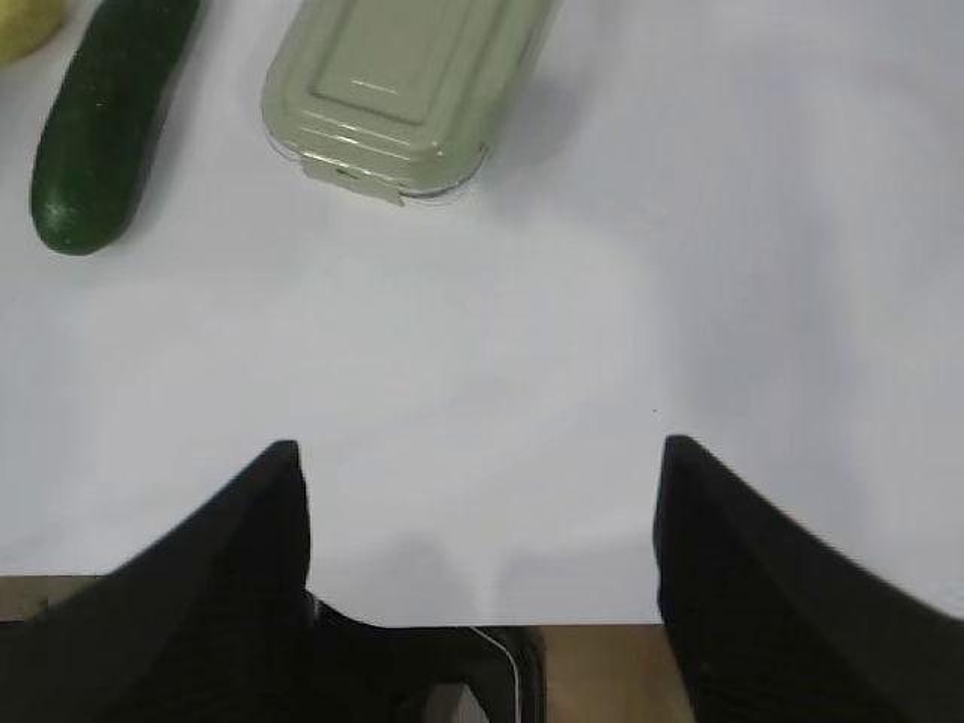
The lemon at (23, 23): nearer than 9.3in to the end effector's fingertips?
No
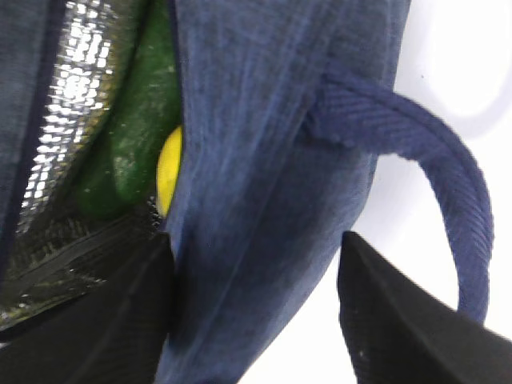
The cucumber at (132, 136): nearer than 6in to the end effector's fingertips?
Yes
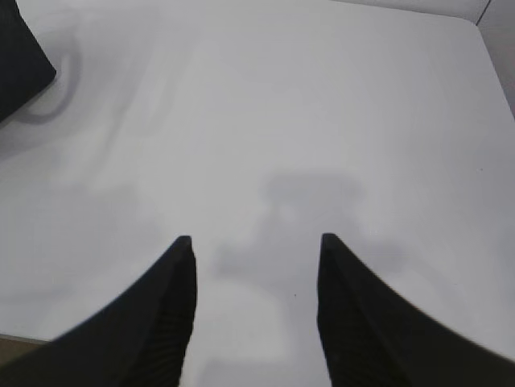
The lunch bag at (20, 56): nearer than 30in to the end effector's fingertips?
Yes
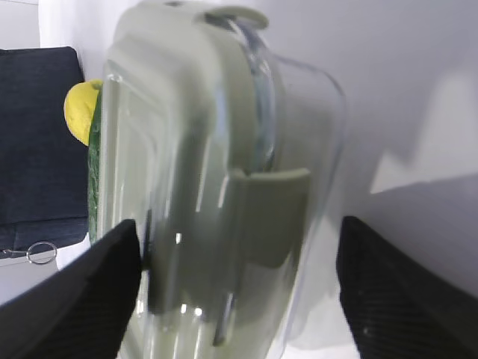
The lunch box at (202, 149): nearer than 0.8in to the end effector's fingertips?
No
